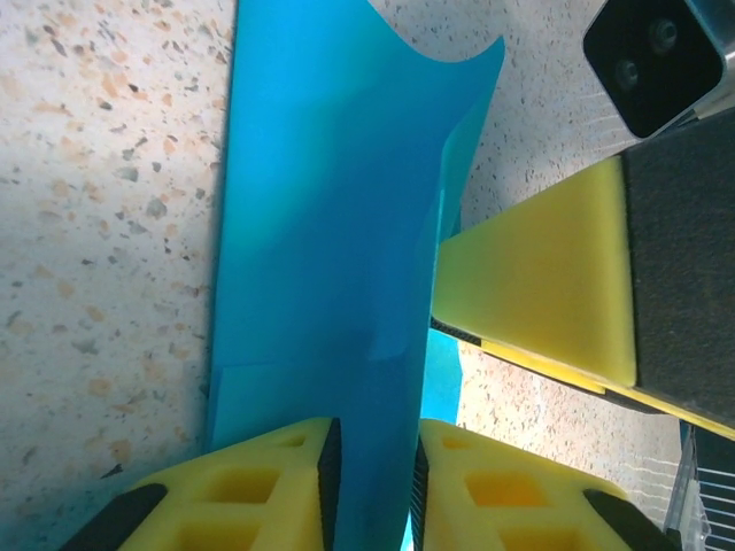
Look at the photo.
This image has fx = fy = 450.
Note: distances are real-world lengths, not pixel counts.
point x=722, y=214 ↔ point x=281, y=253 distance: 0.08 meters.
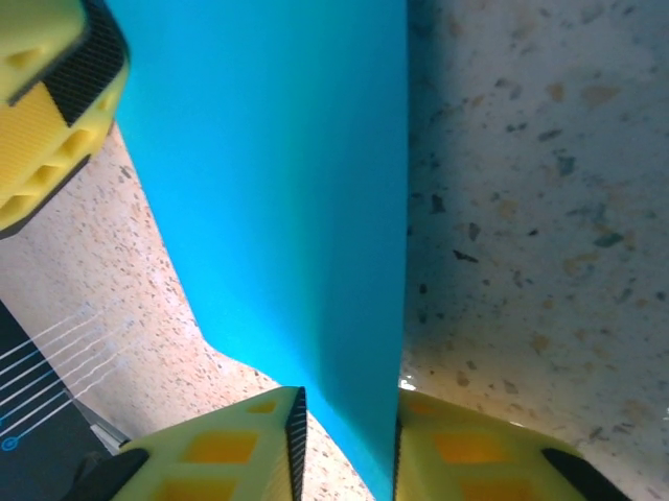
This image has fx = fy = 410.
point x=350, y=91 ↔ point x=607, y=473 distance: 0.08 meters.
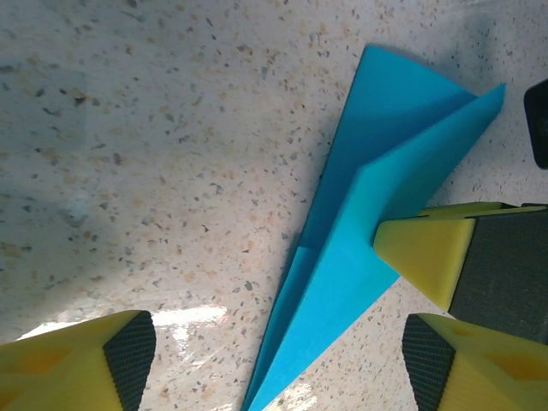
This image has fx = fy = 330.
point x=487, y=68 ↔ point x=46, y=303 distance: 0.27 meters.
